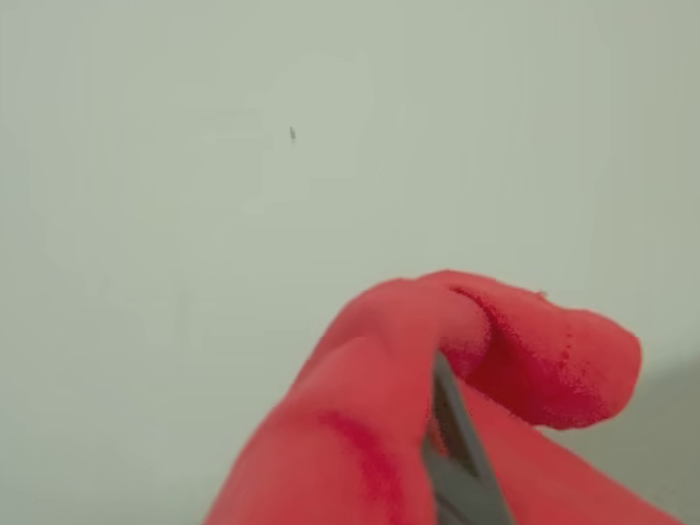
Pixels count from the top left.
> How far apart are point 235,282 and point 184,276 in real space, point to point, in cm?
3.1 cm
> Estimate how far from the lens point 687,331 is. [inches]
24.2 in
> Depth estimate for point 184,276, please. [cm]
44.0 cm
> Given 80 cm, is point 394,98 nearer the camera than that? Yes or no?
Yes
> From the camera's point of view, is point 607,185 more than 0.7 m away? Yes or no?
No
